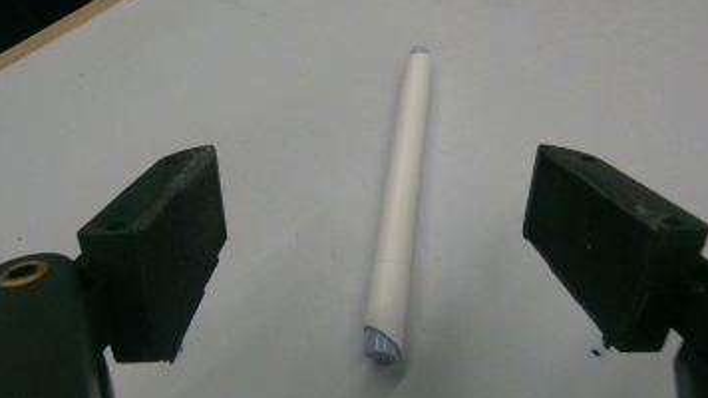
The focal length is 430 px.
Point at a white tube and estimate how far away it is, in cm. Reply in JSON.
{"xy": [392, 255], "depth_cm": 14.9}
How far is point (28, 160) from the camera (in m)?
0.247
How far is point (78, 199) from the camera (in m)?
0.215
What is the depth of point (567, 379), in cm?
12.0
